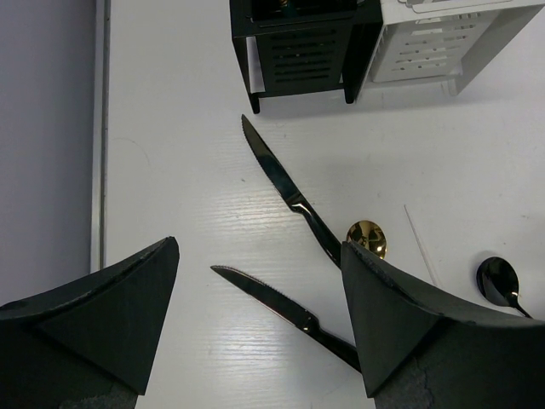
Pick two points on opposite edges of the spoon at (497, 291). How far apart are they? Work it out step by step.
True size ~ 3.0 cm
Edge pixels: (485, 296), (518, 285)
Size in the image = sqrt((518 - 485)**2 + (296 - 285)**2) = 35 px
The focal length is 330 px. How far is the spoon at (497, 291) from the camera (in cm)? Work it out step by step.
Depth = focal length * true size / size in the image = 330 * 3.0 / 35 = 28.3 cm
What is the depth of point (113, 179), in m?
0.367
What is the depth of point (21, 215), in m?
0.304
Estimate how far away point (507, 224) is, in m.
0.327
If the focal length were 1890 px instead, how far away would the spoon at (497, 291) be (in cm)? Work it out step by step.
Depth = focal length * true size / size in the image = 1890 * 3.0 / 35 = 162.0 cm
